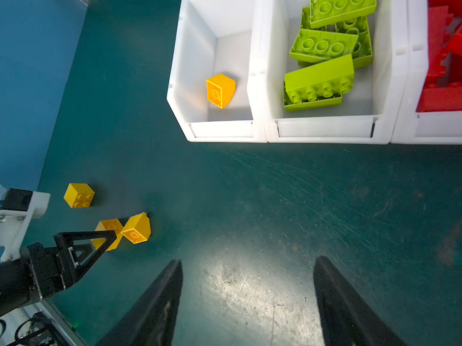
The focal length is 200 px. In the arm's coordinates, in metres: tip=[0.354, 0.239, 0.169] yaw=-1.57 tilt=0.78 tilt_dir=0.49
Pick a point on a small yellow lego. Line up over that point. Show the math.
Small yellow lego: pixel (137, 231)
Spot straight below the gripper: (297, 237)
Error right in the picture ≈ -0.242 m
Error up in the picture ≈ -0.004 m
Picture right, in the arm's axes = (cos(yaw), sin(yaw)) = (cos(-1.57), sin(-1.57)) = (0.001, -1.000)
Picture up, in the arm's axes = (-sin(yaw), cos(yaw)) = (1.000, 0.001)
Move = error right × picture right + error up × picture up = -0.242 × (0.001, -1.000) + (-0.004) × (1.000, 0.001) = (-0.004, 0.242) m
New position = tip + move = (0.354, 0.239) + (-0.004, 0.242) = (0.350, 0.481) m
Distance to move = √((-0.004)² + 0.242²) = 0.242 m
Lined up already (within 0.02 m)? 0.242 ≥ 0.02, so no
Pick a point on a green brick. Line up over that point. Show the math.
Green brick: pixel (329, 9)
Spot straight below the gripper: (297, 237)
Error right in the picture ≈ 0.053 m
Error up in the picture ≈ 0.232 m
Picture right, in the arm's axes = (cos(yaw), sin(yaw)) = (cos(-1.57), sin(-1.57)) = (0.001, -1.000)
Picture up, in the arm's axes = (-sin(yaw), cos(yaw)) = (1.000, 0.001)
Move = error right × picture right + error up × picture up = 0.053 × (0.001, -1.000) + 0.232 × (1.000, 0.001) = (0.232, -0.053) m
New position = tip + move = (0.354, 0.239) + (0.232, -0.053) = (0.586, 0.186) m
Distance to move = √(0.232² + (-0.053)²) = 0.238 m
Lined up already (within 0.02 m)? 0.238 ≥ 0.02, so no
